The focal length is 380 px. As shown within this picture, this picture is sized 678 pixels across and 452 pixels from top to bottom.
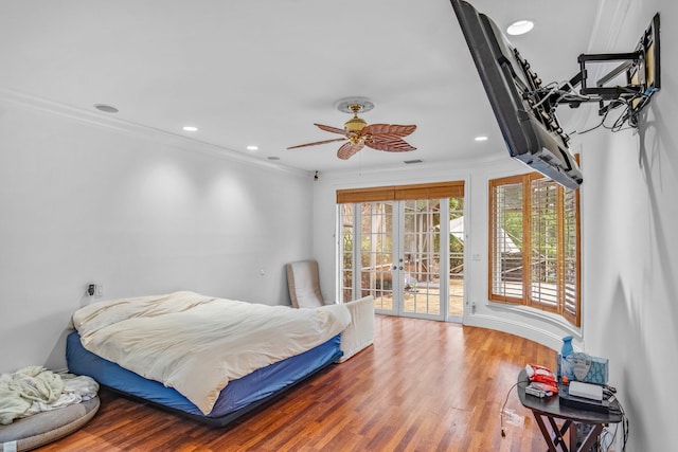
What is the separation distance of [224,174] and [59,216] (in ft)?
6.92

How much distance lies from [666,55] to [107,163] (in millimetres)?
4350

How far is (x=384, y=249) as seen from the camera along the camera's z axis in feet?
21.9

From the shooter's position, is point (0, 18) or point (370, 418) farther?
point (370, 418)

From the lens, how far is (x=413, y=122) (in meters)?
3.92

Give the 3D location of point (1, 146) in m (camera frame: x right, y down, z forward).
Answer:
(-2.78, -0.65, 3.13)

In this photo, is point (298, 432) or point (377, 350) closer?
point (298, 432)

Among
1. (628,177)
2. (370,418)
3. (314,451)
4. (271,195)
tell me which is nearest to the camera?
(628,177)

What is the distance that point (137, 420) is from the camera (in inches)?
113

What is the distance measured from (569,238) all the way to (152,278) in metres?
4.63

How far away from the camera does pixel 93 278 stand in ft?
12.3

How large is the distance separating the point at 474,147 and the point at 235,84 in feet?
11.0

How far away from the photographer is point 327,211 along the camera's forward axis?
7.05 meters

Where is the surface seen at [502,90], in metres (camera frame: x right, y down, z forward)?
(0.53, -0.44, 1.24)

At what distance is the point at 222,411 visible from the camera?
261cm

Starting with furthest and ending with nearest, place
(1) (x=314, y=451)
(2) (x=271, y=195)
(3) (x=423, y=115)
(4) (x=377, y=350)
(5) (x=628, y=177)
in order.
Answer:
(2) (x=271, y=195) → (4) (x=377, y=350) → (3) (x=423, y=115) → (1) (x=314, y=451) → (5) (x=628, y=177)

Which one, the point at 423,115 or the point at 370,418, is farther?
the point at 423,115

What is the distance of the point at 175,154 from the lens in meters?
4.57

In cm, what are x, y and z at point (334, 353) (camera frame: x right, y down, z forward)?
(-5, 133, 398)

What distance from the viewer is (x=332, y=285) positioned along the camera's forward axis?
22.7 ft

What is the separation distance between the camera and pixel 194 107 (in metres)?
3.47

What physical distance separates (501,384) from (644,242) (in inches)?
89.5

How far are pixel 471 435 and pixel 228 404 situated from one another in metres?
1.71
